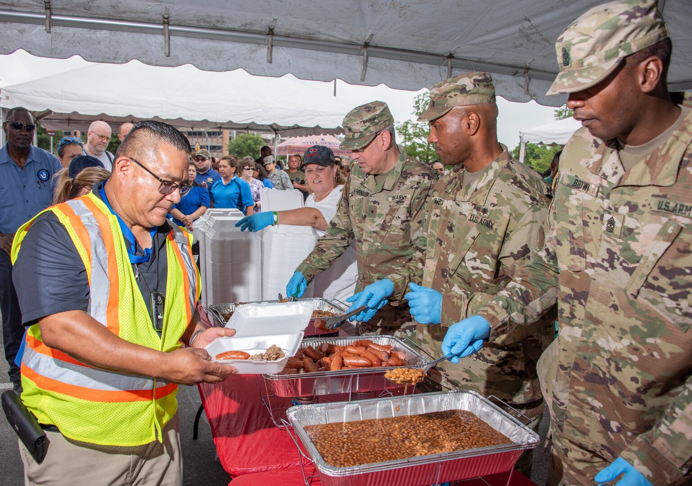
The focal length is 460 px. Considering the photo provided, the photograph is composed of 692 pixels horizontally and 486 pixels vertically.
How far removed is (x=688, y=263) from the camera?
120 cm

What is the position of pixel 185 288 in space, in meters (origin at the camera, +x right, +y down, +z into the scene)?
(-0.61, 0.17, 1.76)

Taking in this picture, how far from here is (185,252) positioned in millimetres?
1888

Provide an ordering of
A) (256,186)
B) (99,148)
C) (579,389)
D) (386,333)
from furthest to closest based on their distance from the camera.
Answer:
(256,186), (99,148), (386,333), (579,389)

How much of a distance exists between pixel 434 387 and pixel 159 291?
134cm

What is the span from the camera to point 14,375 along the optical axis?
387cm

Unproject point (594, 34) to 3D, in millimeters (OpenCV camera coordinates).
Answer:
(670, -564, 1240)

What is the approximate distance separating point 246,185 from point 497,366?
6488 millimetres

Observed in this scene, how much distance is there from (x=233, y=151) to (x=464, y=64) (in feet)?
239

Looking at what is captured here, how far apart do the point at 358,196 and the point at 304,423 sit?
183 centimetres

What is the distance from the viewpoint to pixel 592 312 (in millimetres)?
1417

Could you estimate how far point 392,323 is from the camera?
2.92m

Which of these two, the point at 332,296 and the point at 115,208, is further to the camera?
the point at 332,296

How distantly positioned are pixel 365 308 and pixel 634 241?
4.58 ft

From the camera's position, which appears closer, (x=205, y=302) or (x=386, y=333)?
(x=386, y=333)

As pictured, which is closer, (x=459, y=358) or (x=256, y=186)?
(x=459, y=358)

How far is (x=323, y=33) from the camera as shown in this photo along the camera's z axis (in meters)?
3.66

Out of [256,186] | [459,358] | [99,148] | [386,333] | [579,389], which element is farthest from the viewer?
[256,186]

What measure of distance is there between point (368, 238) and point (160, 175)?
5.35ft

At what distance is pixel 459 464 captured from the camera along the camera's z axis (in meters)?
1.26

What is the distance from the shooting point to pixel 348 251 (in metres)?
3.69

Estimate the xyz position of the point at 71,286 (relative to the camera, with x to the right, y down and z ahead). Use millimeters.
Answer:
(-812, 130, 1358)

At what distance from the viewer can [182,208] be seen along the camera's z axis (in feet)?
23.1
